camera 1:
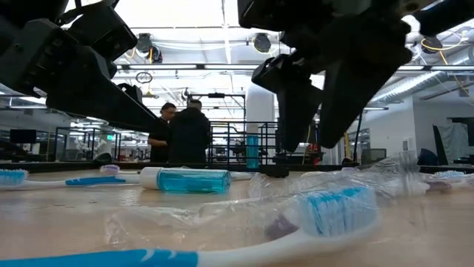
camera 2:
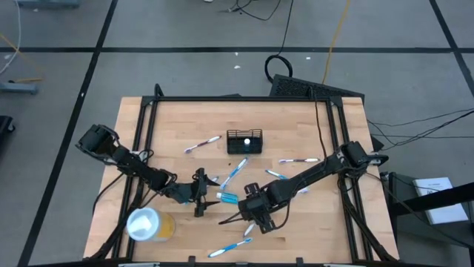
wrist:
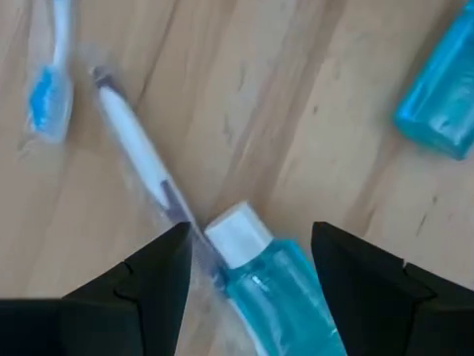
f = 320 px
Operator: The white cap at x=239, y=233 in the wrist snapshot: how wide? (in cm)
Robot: 2.2
